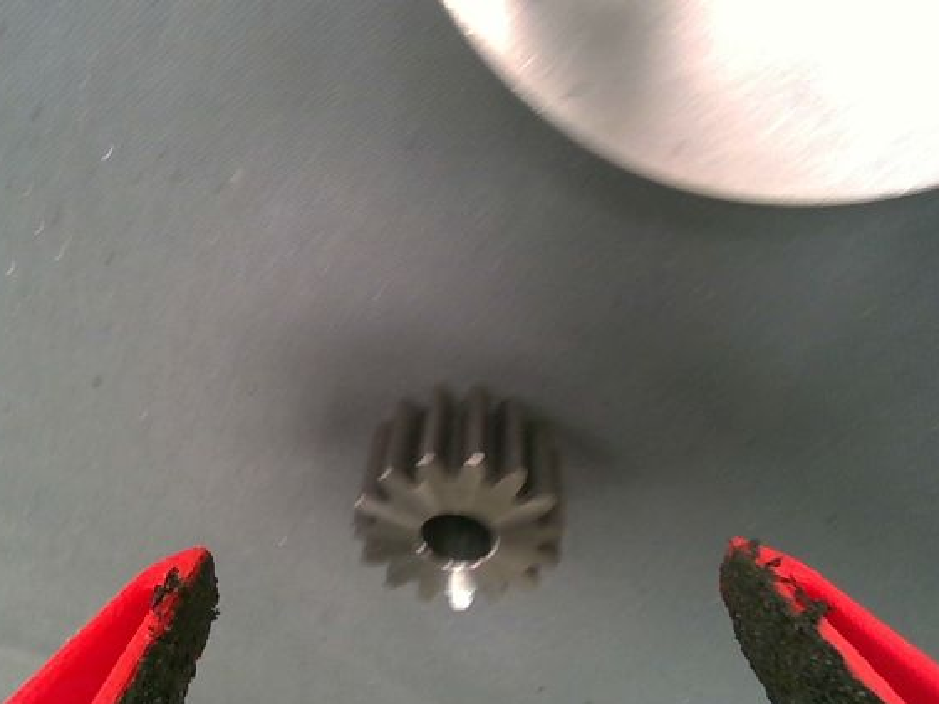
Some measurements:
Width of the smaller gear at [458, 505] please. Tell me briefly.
3.9 cm wide.

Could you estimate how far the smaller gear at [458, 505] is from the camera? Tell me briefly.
Close to 12.1 cm.

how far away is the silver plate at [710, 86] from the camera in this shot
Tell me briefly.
9.2 cm, roughly.

